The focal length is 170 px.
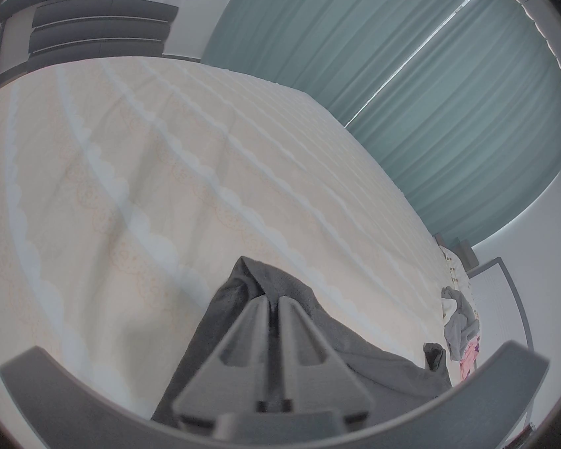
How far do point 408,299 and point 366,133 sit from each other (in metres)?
1.261

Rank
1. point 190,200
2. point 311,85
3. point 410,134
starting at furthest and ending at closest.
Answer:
1. point 311,85
2. point 410,134
3. point 190,200

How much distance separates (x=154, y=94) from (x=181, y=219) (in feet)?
0.651

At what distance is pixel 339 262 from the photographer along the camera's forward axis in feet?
0.629

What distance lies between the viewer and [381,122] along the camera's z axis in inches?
40.22

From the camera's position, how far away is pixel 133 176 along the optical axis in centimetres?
10.2

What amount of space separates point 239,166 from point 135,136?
4.38 inches

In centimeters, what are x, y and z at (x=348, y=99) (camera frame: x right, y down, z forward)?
(52.2, -93.0, 104.5)

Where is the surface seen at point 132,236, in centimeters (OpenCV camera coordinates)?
(-9.3, 0.9, 8.6)

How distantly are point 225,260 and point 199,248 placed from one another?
0.020 m

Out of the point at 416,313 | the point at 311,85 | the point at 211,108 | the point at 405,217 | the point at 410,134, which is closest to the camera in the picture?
the point at 211,108

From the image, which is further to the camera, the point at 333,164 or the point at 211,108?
the point at 333,164

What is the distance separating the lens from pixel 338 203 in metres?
0.269

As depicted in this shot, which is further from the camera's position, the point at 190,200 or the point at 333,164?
the point at 333,164

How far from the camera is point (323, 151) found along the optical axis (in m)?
0.373

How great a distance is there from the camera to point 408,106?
34.22 inches

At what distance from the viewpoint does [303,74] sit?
1.070m

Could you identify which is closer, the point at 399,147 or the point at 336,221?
the point at 336,221

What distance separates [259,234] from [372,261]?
189 mm

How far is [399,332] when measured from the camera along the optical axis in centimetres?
19.6

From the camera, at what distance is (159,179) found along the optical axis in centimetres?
11.5

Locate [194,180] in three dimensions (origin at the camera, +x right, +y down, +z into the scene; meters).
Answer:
(-0.075, -0.038, 0.135)

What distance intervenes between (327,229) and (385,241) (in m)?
0.183
